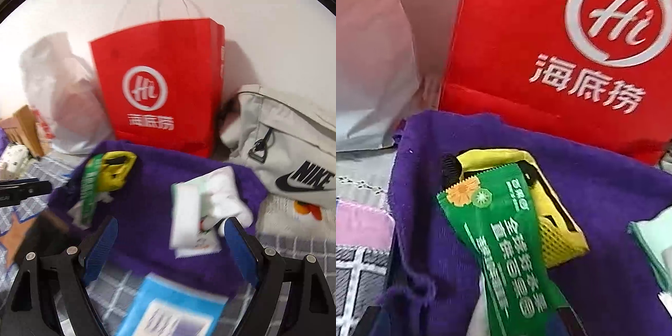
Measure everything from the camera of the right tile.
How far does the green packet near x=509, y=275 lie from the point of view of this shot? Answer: roughly 0.193m
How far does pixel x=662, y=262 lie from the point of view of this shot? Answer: roughly 0.270m
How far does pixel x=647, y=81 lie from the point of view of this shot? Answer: roughly 0.268m
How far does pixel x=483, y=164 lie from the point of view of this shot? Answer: roughly 0.254m
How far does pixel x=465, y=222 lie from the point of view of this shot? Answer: roughly 0.202m
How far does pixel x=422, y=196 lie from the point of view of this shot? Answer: roughly 0.231m
